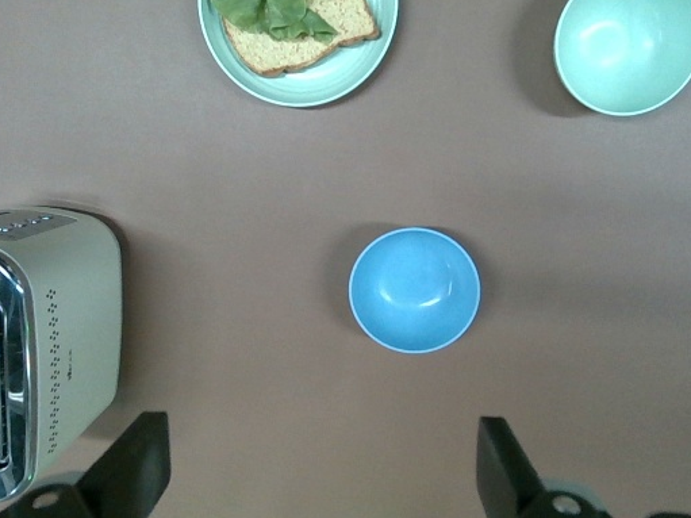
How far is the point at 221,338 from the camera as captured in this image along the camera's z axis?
631 millimetres

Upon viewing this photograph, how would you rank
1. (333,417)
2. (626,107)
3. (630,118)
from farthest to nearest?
(333,417) > (630,118) > (626,107)

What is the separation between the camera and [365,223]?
0.585 meters

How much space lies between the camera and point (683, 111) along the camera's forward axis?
1.731 ft

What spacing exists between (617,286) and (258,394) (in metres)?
0.435

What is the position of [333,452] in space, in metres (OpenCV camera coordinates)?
(-0.015, 0.240, 0.655)

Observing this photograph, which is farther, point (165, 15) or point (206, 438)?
point (206, 438)

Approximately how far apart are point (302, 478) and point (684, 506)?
469 millimetres

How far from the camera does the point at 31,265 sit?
1.512 feet

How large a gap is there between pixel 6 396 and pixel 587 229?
1.961 feet

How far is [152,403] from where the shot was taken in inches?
25.98

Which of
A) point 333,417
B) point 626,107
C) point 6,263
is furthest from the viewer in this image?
point 333,417

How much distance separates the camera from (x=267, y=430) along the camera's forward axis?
25.80 inches

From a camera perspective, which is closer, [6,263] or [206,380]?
[6,263]

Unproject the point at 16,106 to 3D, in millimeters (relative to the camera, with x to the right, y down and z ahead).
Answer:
(-366, -170, 583)

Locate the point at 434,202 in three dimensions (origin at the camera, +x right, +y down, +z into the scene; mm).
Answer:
(98, -62, 573)

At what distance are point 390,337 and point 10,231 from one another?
1.259 ft

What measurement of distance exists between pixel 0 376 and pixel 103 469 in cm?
44.1

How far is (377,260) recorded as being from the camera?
58.2 centimetres

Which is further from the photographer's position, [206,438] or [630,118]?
[206,438]

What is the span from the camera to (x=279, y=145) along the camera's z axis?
1.874 feet

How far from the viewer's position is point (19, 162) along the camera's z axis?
599 millimetres

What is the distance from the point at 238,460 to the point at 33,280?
1.130 feet
